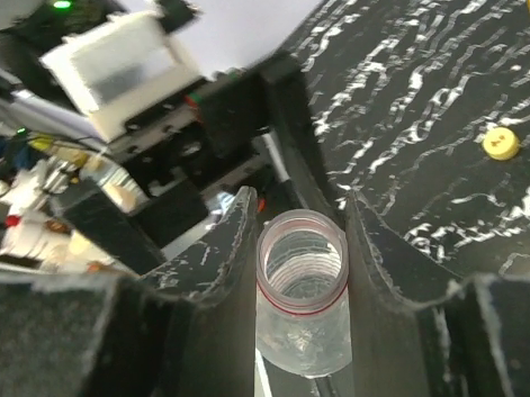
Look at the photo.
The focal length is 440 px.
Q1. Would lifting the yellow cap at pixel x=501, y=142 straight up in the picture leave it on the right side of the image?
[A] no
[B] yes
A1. [B]

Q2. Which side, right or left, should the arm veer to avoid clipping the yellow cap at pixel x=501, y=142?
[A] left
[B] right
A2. [A]

